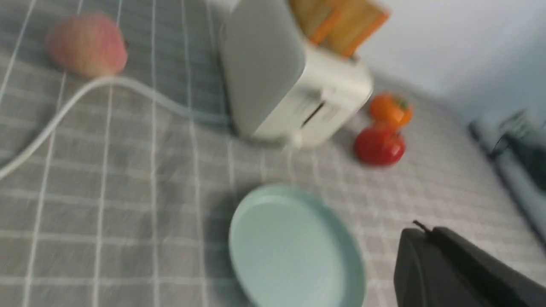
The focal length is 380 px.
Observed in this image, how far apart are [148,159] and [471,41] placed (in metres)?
0.789

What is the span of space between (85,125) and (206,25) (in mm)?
296

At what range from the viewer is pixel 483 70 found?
38.11 inches

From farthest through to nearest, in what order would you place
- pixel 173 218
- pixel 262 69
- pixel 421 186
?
pixel 421 186 → pixel 262 69 → pixel 173 218

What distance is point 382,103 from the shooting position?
72.3cm

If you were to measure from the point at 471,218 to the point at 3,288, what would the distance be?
777 mm

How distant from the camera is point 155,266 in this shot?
36.0cm

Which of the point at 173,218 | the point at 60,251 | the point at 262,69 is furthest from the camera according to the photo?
the point at 262,69

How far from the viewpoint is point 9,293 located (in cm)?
28.3

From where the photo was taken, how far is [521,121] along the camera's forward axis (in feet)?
3.419

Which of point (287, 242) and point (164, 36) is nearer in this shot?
point (287, 242)

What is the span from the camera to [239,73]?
52.0 cm

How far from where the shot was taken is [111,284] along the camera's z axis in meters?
0.329

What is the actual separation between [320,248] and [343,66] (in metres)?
0.222

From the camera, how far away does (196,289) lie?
365 millimetres

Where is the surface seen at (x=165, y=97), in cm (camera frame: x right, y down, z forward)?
(-13.7, -7.6, 47.7)

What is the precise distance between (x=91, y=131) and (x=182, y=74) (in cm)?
16.1

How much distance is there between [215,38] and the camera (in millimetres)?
614

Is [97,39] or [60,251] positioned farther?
[97,39]

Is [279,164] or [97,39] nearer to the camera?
[97,39]

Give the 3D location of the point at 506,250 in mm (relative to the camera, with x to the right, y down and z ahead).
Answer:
(472, 188, 795)

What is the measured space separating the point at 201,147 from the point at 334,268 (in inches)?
8.58

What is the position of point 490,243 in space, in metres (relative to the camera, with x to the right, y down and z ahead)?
(0.427, 0.169, 0.770)
